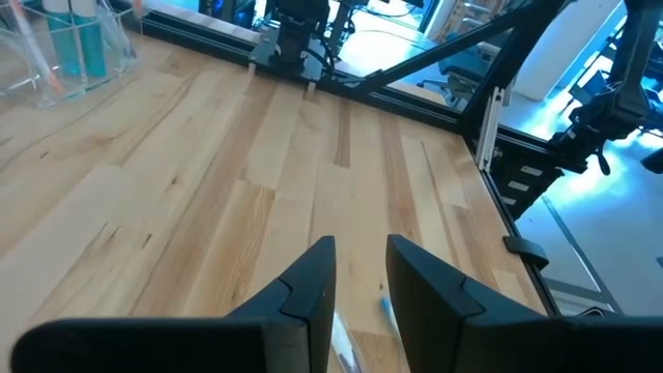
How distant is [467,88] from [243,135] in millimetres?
2223

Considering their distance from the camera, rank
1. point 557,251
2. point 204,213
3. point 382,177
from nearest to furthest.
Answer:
point 204,213
point 382,177
point 557,251

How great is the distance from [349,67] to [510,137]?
1.153ft

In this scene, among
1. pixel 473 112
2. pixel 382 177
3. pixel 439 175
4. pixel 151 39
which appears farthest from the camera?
pixel 473 112

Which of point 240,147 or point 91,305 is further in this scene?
point 240,147

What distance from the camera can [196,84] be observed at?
494 mm

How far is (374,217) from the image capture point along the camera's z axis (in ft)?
1.304

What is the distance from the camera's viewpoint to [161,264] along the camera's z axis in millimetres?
272

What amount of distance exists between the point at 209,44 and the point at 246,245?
0.421m

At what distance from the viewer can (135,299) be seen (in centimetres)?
24.5

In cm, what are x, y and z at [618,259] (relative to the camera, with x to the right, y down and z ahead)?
(179.3, 43.9, 208.6)

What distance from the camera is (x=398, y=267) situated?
9.1cm

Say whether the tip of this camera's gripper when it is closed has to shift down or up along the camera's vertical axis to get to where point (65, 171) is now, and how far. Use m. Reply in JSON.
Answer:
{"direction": "up", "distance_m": 0.036}

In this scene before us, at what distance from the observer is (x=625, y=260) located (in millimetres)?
2096

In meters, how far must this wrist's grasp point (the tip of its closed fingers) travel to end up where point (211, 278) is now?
0.208

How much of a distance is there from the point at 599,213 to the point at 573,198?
0.197m

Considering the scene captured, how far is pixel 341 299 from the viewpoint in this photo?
300 millimetres

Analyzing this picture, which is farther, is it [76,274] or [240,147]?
[240,147]

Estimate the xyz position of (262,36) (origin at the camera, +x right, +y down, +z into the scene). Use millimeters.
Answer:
(-128, -276, 603)

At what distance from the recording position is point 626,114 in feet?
1.925

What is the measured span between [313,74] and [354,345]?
0.460 meters

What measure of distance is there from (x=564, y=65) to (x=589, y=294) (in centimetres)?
294.2

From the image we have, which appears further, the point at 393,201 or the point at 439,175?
the point at 439,175

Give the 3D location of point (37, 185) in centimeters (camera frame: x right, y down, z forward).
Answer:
(-25.9, -0.3, 29.0)

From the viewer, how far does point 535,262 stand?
0.425 m

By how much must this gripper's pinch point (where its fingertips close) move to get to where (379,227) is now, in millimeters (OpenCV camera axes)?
(43, 24, 277)

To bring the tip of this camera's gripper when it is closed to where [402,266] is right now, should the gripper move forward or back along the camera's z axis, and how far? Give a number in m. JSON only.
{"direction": "back", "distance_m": 0.022}
